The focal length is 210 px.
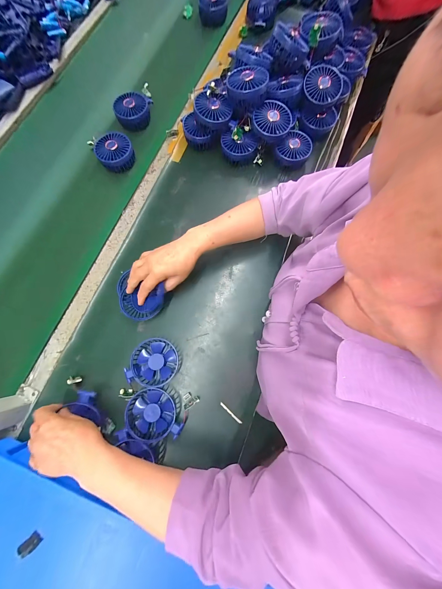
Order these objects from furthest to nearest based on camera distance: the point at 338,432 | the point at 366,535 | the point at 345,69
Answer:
the point at 345,69, the point at 338,432, the point at 366,535

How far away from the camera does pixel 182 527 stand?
243 mm

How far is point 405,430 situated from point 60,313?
63.6 cm

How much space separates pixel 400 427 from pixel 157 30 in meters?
1.339

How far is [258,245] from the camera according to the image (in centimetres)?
48.5

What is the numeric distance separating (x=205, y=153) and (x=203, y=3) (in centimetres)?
47.9

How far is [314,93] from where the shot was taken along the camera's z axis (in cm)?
49.5

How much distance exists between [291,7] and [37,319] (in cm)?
112.5

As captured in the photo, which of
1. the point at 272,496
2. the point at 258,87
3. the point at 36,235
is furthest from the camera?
the point at 36,235

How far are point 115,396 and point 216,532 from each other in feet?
0.903

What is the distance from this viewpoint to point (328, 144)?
557 millimetres

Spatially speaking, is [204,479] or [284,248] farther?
[284,248]

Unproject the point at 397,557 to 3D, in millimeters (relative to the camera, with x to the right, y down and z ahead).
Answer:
(104, 156, 121)

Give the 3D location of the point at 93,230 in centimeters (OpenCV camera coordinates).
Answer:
(-34.4, -17.1, 57.8)

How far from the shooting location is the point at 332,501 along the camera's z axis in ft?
0.541

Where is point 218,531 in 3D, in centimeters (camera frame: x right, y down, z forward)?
(-0.3, 26.4, 23.0)

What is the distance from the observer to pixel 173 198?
1.696ft

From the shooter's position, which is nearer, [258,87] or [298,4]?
[258,87]

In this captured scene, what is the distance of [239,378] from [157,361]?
0.166 meters

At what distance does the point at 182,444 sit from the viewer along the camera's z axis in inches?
15.49

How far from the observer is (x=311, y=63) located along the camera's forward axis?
51.6 cm

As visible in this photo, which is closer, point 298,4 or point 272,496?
point 272,496

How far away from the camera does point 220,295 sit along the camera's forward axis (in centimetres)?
47.1
